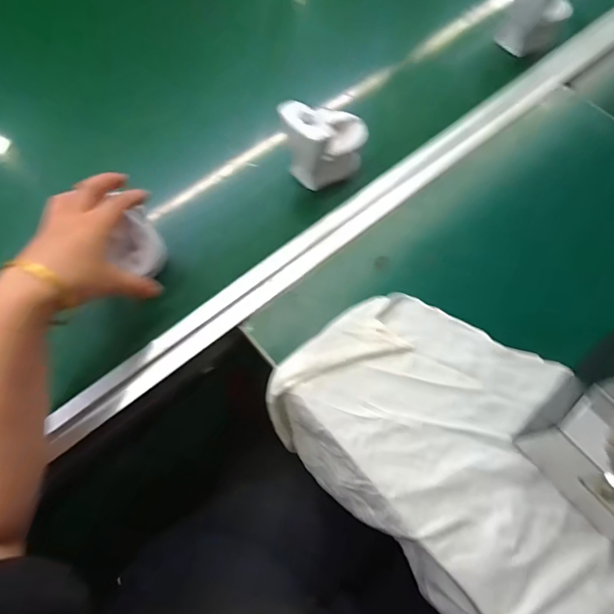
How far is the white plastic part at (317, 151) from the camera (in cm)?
49.0
